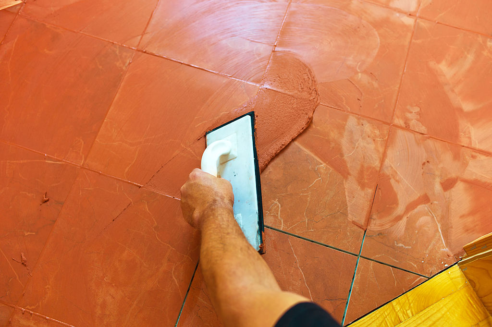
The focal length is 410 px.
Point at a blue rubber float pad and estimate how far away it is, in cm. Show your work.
Location: (243, 175)
Edge pixels: (232, 120), (257, 250)
Size in pixels = sqrt((257 - 232)^2 + (250 - 120)^2) = 132 px
Physical size: about 26.0 cm
Distance = focal length * physical size / size in pixels = 410 * 26.0 / 132 = 80.8 cm
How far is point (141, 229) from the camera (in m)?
0.841
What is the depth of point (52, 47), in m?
0.956
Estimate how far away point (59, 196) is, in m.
0.863
